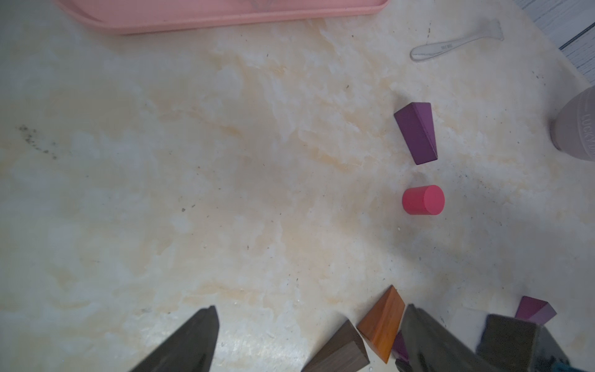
Estimate the pink cylinder's real width, not how big it looks in the image.
2.8 centimeters
